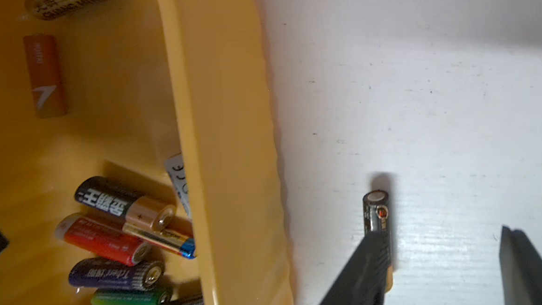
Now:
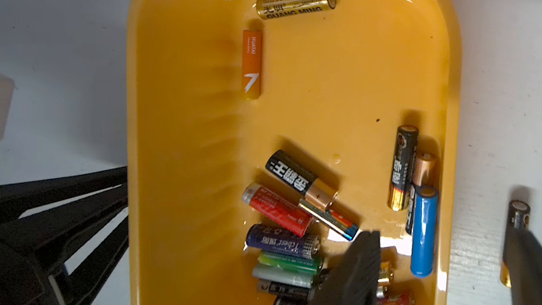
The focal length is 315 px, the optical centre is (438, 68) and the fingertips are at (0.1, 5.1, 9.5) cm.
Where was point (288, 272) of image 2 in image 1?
out of view
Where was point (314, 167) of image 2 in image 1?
[141, 184]
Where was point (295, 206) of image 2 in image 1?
[121, 233]
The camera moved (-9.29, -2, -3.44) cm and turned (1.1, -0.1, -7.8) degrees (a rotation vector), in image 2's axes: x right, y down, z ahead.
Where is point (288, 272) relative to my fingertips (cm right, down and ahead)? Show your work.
In image 1: out of view, so can't triangulate
Estimated depth ~ 21.1 cm
Right of the camera ~ -10.1 cm
Down from the camera ~ 12.7 cm
From the fingertips = (right, down, depth) - fingertips = (-10.1, 12.7, 21.1) - (0.1, 5.1, 9.5) = (-10.2, 7.6, 11.6) cm
Between the fingers? no
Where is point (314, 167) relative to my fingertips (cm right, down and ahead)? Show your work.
In image 1: (141, 184)
Lens distortion: small
With the camera's turn undone = (141, 184) rotated by (-1.1, 0.1, 7.8) degrees = (127, 149)
Shift in x = 127 - 314 = -187 px
Pixels from centre = 127 - 438 = -311 px
Depth = (focal length * move right - pixels from centre * move ahead) / shift = (315 * (-9.29) - (-311) * (-3.44)) / (-187) = (-2926.35 - 1069.84) / (-187) = -3996.19 / (-187) = 21.4 cm
Right of the camera ~ -8.4 cm
Down from the camera ~ 6.3 cm
From the fingertips = (right, down, depth) - fingertips = (-8.4, 6.3, 21.4) - (0.1, 5.1, 9.5) = (-8.5, 1.2, 11.9) cm
Between the fingers? no
